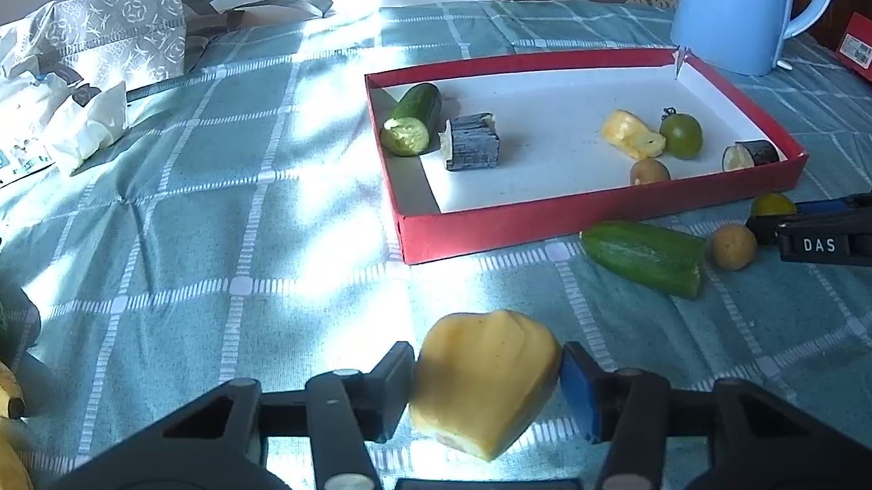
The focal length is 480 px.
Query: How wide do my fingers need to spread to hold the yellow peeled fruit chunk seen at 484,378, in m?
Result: 0.041 m
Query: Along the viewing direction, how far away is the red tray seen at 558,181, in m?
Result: 0.315 m
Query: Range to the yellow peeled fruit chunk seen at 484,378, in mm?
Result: 134 mm
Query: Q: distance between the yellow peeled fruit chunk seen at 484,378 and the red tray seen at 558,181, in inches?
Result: 8.0 in
